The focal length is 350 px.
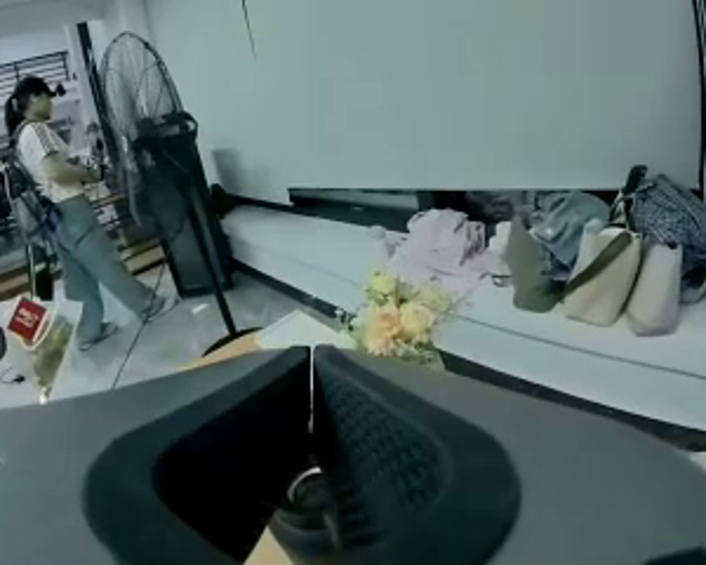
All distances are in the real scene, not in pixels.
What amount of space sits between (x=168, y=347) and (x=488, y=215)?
1.67m

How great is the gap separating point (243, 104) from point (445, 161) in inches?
50.65

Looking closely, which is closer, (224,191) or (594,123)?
(594,123)

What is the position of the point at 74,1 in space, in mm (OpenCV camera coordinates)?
(-3056, -2863, 2370)

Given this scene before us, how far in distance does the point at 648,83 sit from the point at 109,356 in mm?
2485

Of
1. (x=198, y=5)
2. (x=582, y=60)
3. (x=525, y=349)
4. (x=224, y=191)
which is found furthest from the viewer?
(x=224, y=191)

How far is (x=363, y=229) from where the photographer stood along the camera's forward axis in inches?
66.29

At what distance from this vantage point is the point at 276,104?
1.60 meters

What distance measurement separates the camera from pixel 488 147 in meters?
1.03

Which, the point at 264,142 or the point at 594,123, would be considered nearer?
the point at 594,123

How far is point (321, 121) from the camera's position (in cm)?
144.7

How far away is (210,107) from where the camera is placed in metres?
2.07

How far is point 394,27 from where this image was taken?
0.98 metres

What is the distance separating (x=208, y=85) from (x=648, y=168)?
2.34 meters

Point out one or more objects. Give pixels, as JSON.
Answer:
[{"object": "tea bag", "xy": [36, 323]}]

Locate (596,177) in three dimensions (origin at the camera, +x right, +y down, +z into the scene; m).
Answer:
(0.688, -0.255, 0.874)

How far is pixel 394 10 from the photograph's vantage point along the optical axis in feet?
3.12

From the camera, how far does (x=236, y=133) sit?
6.544 ft
